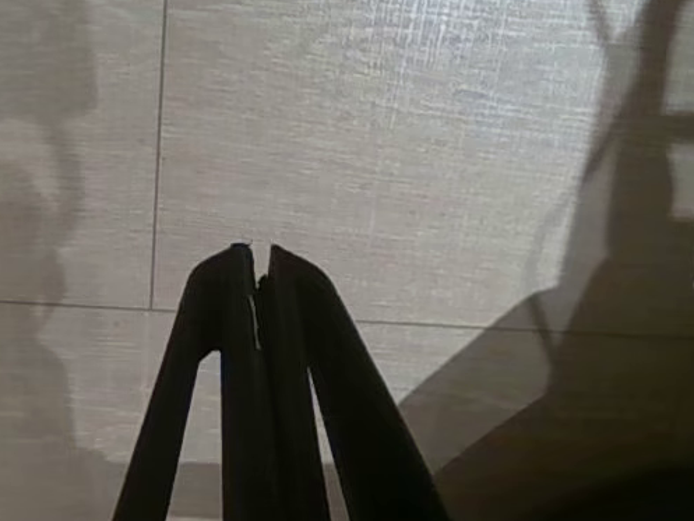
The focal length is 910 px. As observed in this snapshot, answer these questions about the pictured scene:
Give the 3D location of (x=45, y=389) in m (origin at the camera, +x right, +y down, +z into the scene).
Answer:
(-0.157, 0.066, 0.454)

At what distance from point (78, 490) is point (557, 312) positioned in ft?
0.89

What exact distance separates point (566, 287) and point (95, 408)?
24.8 centimetres

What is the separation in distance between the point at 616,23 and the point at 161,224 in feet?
0.73

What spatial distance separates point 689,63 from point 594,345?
0.468 feet

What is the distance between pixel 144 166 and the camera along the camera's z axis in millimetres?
423

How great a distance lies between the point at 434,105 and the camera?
0.44 meters

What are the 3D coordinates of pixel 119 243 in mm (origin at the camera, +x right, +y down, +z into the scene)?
(-111, -9, 433)

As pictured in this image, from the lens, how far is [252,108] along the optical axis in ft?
1.39

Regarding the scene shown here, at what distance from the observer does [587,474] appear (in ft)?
1.72

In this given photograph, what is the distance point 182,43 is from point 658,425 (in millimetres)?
322

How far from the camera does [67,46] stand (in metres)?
0.40

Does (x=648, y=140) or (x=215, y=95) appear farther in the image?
(x=648, y=140)

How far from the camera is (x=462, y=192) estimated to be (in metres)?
0.45

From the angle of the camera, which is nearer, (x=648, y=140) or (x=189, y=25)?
(x=189, y=25)

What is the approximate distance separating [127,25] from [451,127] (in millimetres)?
156

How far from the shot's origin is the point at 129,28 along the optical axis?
40.1 centimetres

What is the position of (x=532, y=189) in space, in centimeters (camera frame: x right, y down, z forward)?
(8.5, -3.4, 45.9)

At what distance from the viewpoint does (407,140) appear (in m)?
0.44

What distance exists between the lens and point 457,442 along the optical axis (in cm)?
50.4
